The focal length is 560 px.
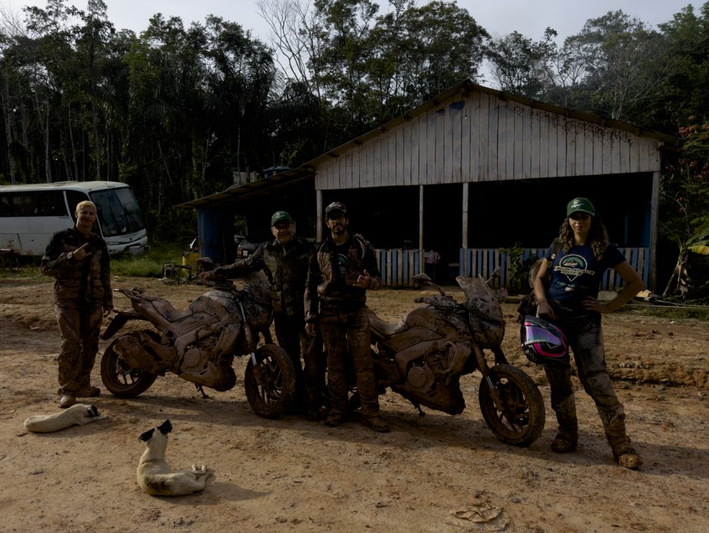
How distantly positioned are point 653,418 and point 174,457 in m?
3.81

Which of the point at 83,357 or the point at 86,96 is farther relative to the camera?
the point at 86,96

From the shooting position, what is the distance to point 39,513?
301cm

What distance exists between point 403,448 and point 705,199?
12.1 metres

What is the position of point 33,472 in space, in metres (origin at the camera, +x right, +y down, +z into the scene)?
(-2.05, 1.32, 3.55)

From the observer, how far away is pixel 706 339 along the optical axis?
732 cm

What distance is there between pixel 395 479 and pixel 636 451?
1.67 meters

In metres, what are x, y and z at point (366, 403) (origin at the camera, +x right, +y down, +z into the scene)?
(0.10, 1.07, 4.35)

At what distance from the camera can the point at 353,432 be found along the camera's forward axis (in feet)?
14.1

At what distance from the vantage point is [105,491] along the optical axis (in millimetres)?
3285

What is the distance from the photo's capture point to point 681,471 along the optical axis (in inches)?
139

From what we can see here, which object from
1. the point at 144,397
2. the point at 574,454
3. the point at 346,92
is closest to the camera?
the point at 574,454

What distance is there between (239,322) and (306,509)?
2107mm

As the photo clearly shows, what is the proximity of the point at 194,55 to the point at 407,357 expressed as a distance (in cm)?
2750

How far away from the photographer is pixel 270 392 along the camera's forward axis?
467 centimetres

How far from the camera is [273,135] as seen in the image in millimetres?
28931

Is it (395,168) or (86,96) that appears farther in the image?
(86,96)

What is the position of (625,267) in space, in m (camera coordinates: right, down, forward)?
(1.75, 0.01, 3.60)

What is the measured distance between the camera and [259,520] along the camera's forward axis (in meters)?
2.92

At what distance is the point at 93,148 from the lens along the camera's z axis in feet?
116

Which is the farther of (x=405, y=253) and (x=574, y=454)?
(x=405, y=253)

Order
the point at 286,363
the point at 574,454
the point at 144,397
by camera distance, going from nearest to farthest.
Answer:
the point at 574,454 < the point at 286,363 < the point at 144,397

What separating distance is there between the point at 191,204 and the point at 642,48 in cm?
3244
